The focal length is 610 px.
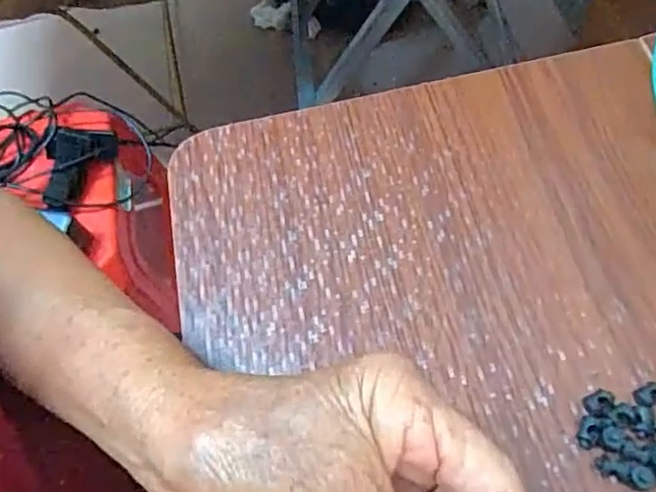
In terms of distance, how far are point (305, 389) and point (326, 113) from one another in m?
0.197

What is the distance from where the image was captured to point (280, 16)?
1.066 metres

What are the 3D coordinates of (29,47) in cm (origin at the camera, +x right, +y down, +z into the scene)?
(-60.1, -40.3, 119.7)

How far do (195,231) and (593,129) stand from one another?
22.5 centimetres

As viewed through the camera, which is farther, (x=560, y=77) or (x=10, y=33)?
(x=10, y=33)

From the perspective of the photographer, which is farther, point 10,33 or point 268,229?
point 10,33

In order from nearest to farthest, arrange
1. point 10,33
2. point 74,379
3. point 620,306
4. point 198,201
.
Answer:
point 74,379 < point 620,306 < point 198,201 < point 10,33

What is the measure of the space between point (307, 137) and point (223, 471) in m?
0.207

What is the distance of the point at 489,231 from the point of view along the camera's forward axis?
311mm

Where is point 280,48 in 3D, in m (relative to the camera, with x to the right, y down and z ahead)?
(-0.088, -0.374, 1.117)

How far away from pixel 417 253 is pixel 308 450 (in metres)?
0.148

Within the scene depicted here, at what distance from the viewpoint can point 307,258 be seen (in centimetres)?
31.5

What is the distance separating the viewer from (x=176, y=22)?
3.681 ft

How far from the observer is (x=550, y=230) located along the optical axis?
1.027 feet

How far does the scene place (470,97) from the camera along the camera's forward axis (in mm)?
353

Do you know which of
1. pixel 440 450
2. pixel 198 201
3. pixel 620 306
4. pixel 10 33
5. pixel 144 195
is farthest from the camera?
pixel 10 33

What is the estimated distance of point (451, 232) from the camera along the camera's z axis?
1.026 ft

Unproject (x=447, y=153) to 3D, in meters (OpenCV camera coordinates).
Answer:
(0.066, -0.053, 0.334)

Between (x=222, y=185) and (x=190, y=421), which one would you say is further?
(x=222, y=185)

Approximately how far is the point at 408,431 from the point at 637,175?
8.52 inches

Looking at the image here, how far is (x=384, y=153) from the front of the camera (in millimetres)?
338

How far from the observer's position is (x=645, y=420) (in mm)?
263

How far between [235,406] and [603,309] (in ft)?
0.626
